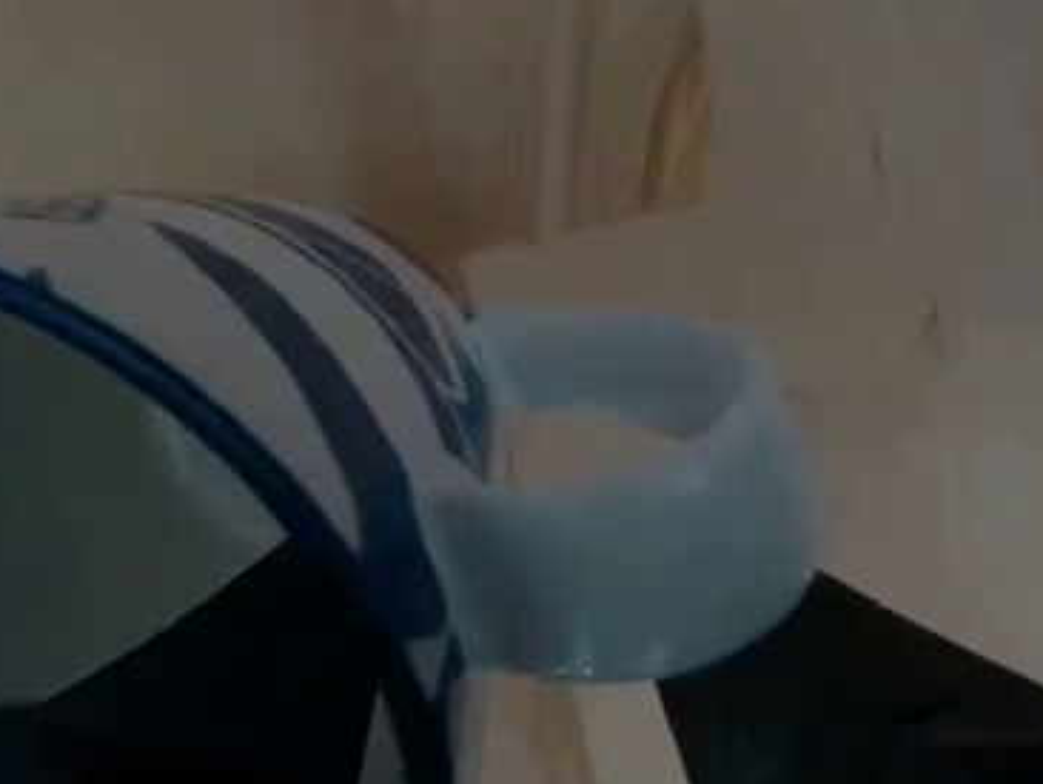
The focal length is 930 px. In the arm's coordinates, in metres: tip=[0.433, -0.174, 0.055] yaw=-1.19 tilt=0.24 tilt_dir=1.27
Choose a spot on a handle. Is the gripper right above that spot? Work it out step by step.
Handle: at (622, 574)
Spot straight below the gripper: (527, 540)
Gap right in the image: about 0.011 m
Gap up in the image: about 0.006 m (as if seen from straight overhead; perspective puts the point's pixel below the landing spot)
Image right, in the arm's axes = (cos(yaw), sin(yaw)) = (cos(-1.19), sin(-1.19)) = (0.372, -0.928)
Image up, in the arm's axes = (-sin(yaw), cos(yaw)) = (0.928, 0.372)
Move = gap right * image right + gap up * image up = 0.011 * (0.372, -0.928) + 0.006 * (0.928, 0.372) = (0.010, -0.008) m
New position = tip + move = (0.433, -0.174) + (0.010, -0.008) = (0.443, -0.182) m
Length of the move = sqrt(0.010^2 + (-0.008)^2) = 0.013 m
Lined up (within 0.02 m)? 0.013 < 0.02, so yes
